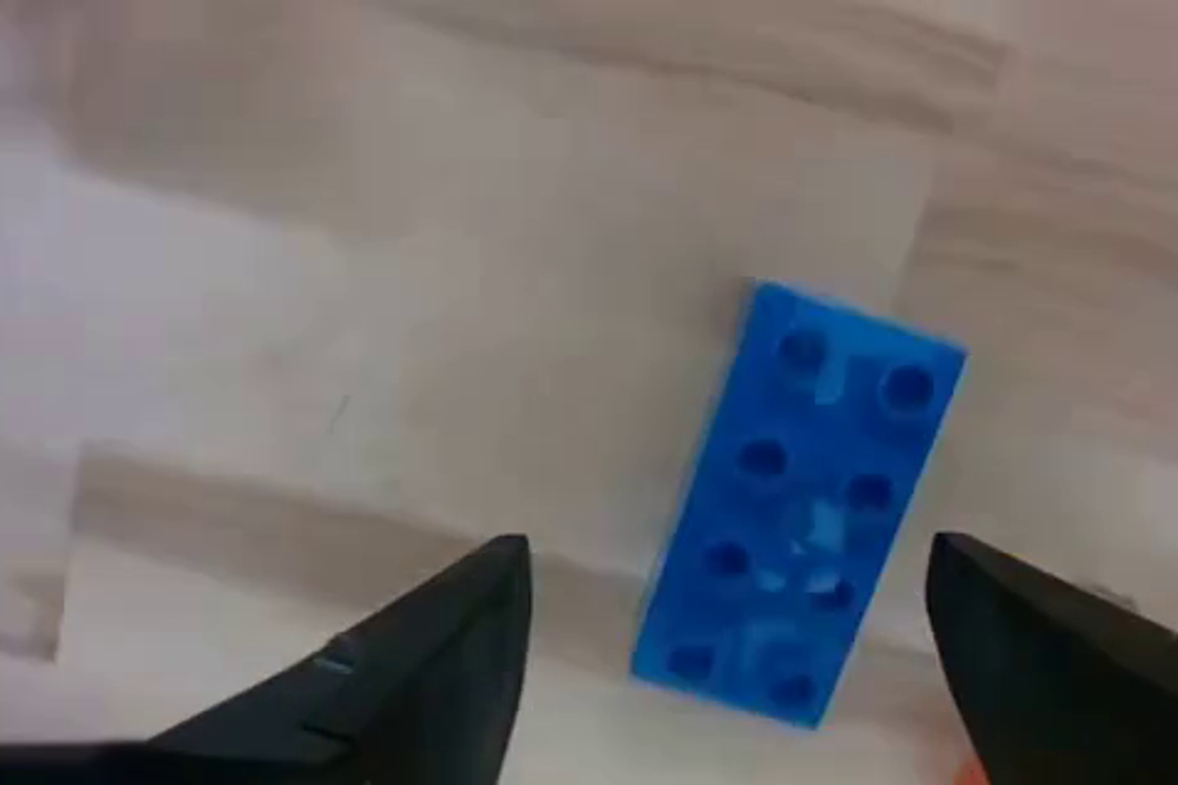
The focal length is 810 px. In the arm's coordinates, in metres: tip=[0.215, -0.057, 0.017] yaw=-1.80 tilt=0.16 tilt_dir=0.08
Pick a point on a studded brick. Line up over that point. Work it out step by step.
Studded brick: pixel (801, 504)
Spot straight below the gripper: (749, 553)
Error right in the picture ~ 0.007 m
Error up in the picture ~ 0.008 m
Picture right, in the arm's axes = (cos(yaw), sin(yaw)) = (cos(-1.80), sin(-1.80)) = (-0.227, -0.974)
Picture up, in the arm's axes = (-sin(yaw), cos(yaw)) = (0.974, -0.227)
Move = error right * picture right + error up * picture up = 0.007 * (-0.227, -0.974) + 0.008 * (0.974, -0.227) = (0.006, -0.009) m
New position = tip + move = (0.215, -0.057) + (0.006, -0.009) = (0.221, -0.066) m
Distance to move = sqrt(0.006**2 + (-0.009)**2) = 0.011 m
Already lined up (within 0.02 m)? 0.011 < 0.02, so yes
